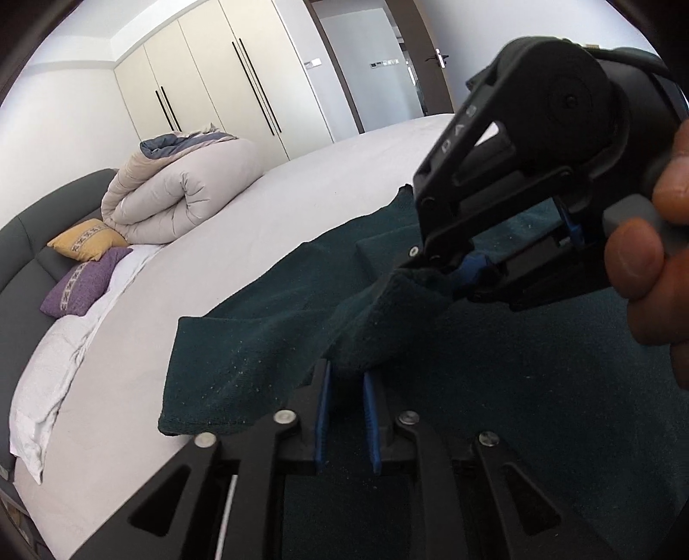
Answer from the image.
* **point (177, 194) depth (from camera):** 33 inches
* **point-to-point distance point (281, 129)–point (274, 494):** 97 inches
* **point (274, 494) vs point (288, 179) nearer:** point (274, 494)
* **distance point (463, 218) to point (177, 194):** 43 inches
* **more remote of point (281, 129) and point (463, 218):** point (281, 129)
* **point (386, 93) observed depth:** 109 inches
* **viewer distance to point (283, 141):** 78 inches
